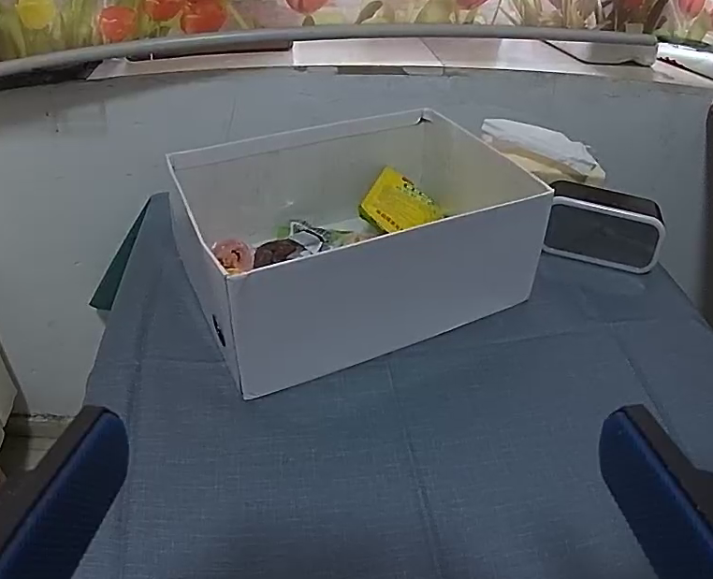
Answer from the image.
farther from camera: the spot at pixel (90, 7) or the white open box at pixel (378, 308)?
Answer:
spot at pixel (90, 7)
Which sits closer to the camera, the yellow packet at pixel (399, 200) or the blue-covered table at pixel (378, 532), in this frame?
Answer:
blue-covered table
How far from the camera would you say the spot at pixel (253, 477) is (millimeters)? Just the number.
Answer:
376
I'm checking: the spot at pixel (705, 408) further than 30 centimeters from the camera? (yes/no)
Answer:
Yes.
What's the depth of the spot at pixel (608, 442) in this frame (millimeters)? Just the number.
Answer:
106
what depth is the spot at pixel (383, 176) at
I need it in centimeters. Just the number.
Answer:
58
